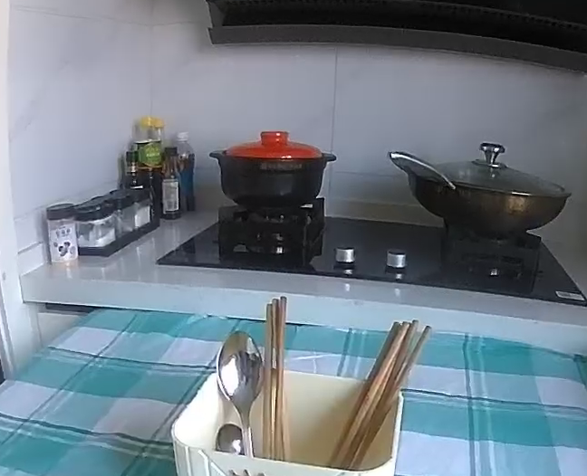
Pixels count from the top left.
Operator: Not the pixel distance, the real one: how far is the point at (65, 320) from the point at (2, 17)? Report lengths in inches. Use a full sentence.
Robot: From the point at (65, 320) to the point at (2, 17) it is 22.3 in.
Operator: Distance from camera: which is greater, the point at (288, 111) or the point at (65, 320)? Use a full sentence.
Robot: For the point at (288, 111) versus the point at (65, 320), the deeper object is the point at (288, 111).
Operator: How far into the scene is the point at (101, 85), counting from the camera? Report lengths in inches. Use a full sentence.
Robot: The camera depth at the point at (101, 85) is 46.8 in.
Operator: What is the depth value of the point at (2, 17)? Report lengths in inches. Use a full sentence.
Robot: Looking through the camera, the point at (2, 17) is about 32.0 in away.
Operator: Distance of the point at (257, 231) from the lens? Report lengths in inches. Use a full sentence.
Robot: The camera sees the point at (257, 231) at a depth of 42.8 in.
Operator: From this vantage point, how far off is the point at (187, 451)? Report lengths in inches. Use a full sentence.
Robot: The camera depth at the point at (187, 451) is 14.1 in.
